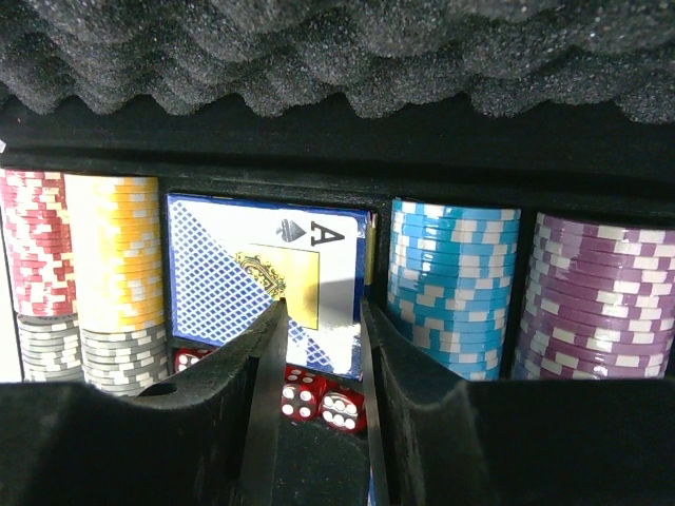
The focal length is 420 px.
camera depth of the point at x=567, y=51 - 0.082 m.
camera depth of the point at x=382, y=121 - 0.122 m.
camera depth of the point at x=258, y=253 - 0.163 m.
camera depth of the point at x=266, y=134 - 0.138 m.
